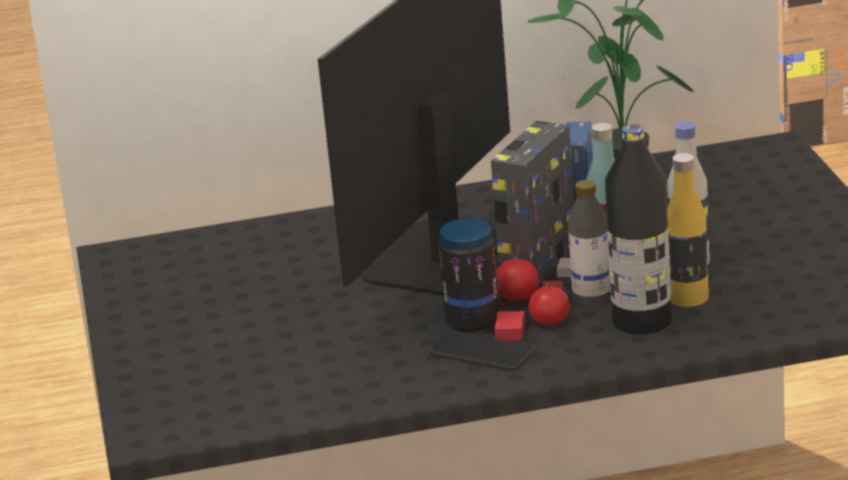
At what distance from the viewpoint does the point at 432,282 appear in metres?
3.519

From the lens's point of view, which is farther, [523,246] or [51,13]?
[51,13]

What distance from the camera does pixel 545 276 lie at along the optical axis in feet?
11.558

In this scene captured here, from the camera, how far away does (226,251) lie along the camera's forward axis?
3703 millimetres

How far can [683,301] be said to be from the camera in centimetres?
339.8

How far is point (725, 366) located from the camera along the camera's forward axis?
325.3cm

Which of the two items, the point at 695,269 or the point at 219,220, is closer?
the point at 695,269

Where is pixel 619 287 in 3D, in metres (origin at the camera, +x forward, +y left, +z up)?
(3.316, -0.285, -0.069)

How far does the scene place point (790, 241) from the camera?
3.564m

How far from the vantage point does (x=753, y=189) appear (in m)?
3.745

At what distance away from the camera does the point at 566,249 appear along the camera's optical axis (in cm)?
357.9

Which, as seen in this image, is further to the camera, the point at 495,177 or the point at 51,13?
the point at 51,13

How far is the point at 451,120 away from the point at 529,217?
0.242 m

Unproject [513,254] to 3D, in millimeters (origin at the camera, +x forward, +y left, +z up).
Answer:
(3481, -137, -22)

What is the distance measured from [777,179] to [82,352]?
1.795m

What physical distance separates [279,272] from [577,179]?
1.627 ft

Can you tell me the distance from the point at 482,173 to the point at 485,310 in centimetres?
65.4
